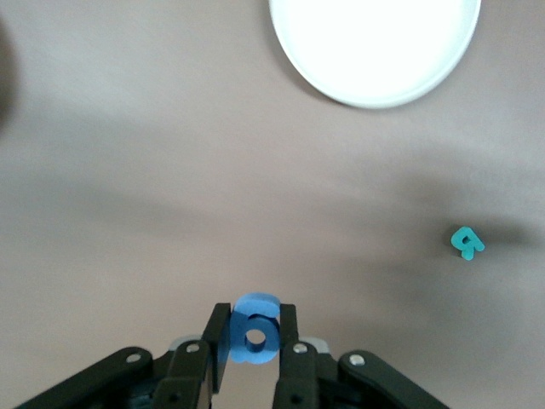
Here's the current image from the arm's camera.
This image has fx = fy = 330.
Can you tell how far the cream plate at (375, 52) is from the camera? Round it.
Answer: Somewhere near 13 in.
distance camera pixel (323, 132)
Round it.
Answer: I'd estimate 14 in.
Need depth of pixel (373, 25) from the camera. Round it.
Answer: Estimated at 13 in.
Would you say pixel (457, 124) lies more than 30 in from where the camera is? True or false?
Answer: false
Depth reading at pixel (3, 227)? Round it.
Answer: Approximately 15 in.
